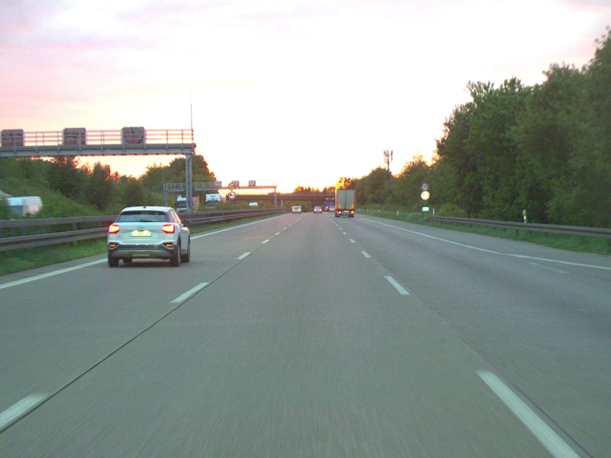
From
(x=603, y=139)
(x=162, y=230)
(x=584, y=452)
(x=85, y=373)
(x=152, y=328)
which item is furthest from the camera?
(x=603, y=139)

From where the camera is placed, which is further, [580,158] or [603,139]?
[580,158]

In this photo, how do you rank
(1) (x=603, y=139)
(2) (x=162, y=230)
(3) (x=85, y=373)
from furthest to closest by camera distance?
1. (1) (x=603, y=139)
2. (2) (x=162, y=230)
3. (3) (x=85, y=373)

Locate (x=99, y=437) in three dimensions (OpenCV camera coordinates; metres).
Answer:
(-1.37, 1.38, 9.50)

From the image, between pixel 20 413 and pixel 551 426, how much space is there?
387 centimetres

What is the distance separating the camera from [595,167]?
69.3m

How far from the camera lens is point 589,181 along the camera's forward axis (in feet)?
232

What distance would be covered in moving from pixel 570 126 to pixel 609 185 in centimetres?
817

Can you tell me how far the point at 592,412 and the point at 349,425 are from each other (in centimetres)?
191

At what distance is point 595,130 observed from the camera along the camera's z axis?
227 feet

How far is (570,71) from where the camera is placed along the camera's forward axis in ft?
260

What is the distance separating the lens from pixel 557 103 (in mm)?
78766

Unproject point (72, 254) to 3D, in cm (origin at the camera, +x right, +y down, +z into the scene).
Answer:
(-635, 69, 3897)

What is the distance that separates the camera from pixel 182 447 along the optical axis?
9137mm

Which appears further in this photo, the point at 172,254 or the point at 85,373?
the point at 172,254

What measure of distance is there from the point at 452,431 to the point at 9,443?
296 cm

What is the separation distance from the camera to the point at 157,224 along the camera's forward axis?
1287 inches

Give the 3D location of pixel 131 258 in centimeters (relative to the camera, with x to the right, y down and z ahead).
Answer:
(-398, 67, 3266)

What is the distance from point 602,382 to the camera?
12451 mm

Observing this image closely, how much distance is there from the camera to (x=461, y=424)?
10037mm

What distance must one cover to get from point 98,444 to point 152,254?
23380 millimetres

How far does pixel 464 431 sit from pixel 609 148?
201 feet

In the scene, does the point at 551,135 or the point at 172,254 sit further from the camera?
the point at 551,135
